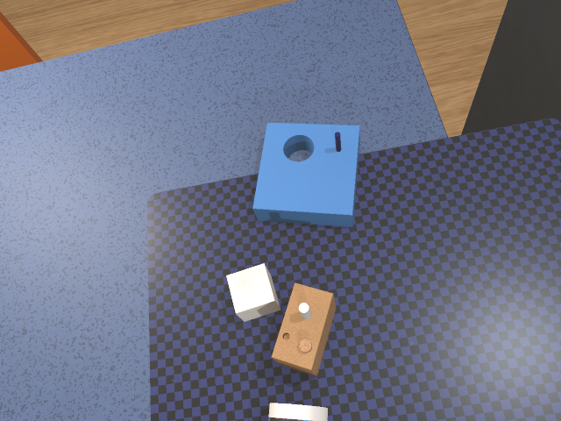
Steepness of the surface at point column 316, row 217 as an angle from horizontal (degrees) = 89
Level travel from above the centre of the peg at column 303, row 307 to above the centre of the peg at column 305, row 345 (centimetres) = 3.7
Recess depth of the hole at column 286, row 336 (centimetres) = 0.9
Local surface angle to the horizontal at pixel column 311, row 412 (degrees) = 32
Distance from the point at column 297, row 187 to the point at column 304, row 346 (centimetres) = 22.5
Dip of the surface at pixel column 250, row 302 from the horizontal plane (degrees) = 0
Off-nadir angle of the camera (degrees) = 26
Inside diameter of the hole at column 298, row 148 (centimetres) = 4.5
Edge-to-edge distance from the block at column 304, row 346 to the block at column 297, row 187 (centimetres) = 10.7
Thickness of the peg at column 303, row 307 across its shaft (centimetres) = 1.1
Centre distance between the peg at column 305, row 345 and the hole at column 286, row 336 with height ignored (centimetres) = 2.5
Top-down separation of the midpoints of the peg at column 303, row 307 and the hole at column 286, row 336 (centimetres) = 3.4
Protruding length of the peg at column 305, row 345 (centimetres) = 0.8
